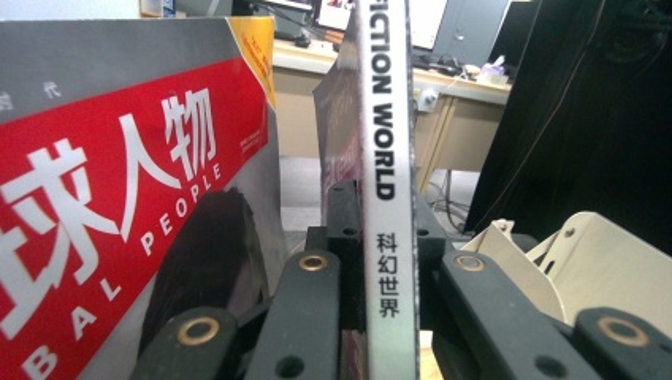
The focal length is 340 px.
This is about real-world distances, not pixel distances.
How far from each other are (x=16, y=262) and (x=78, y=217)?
15mm

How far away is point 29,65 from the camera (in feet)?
0.203

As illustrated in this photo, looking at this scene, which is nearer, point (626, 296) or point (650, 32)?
point (626, 296)

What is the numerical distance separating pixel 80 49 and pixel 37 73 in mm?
12

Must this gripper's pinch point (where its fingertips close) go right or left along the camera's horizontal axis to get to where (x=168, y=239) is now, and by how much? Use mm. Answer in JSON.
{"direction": "left", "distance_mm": 61}

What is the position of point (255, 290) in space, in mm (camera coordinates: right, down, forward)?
(-40, 52, 174)

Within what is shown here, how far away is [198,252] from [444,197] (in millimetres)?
1966

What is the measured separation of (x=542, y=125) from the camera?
127.6 centimetres

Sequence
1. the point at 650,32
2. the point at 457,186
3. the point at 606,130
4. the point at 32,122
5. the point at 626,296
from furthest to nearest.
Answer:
the point at 457,186 → the point at 606,130 → the point at 650,32 → the point at 626,296 → the point at 32,122

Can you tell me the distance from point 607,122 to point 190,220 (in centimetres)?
161.0

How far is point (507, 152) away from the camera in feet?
4.478

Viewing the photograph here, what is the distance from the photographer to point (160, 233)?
0.100 m

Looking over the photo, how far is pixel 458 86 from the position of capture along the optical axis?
1479mm

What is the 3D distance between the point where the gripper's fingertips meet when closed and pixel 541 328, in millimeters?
65

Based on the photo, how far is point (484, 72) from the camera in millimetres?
1862

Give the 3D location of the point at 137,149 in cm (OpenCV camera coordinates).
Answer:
(-5.2, -1.0, 9.0)

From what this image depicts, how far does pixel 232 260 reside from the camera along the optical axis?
0.148 metres

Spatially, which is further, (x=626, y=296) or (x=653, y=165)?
(x=653, y=165)

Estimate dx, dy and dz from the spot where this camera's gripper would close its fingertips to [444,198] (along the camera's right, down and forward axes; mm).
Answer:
(617, 47, 1857)

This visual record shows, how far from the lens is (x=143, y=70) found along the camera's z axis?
92mm

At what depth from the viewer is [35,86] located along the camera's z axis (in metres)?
0.063

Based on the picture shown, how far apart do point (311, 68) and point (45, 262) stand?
4.239 ft

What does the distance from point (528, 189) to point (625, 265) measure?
1259 mm

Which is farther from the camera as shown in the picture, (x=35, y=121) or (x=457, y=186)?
(x=457, y=186)

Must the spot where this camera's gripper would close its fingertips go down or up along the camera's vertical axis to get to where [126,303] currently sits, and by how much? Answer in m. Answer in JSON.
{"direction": "down", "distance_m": 0.021}

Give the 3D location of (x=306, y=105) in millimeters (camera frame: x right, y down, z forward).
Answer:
(-112, -330, 1348)

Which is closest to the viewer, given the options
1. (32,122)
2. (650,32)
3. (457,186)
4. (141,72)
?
(32,122)
